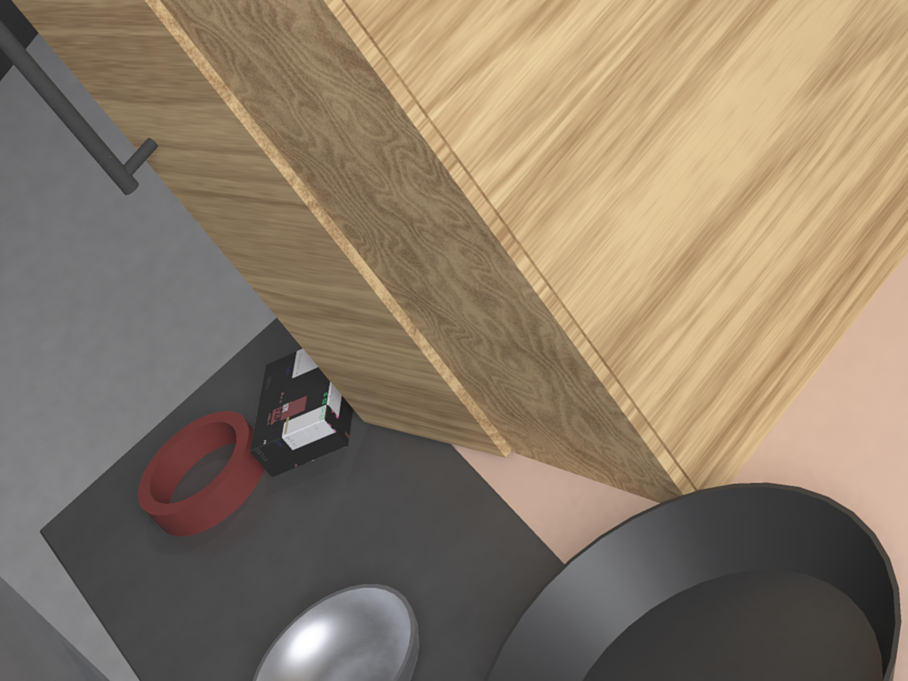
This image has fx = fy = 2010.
Prompt: Estimate how far from the lens the box at <298, 415> is. Roughly is fine.
Response: 140 centimeters

Prompt: Point <502, 570> or point <171, 213>: which one is farther away from the camera?
Response: Point <171, 213>

Prompt: What depth does the camera see point <734, 272> at? Roughly is fine.
Response: 112 centimeters

Prompt: What depth would a depth sensor at the camera report for point <330, 626>? Roughly is fine.
Response: 123 centimeters

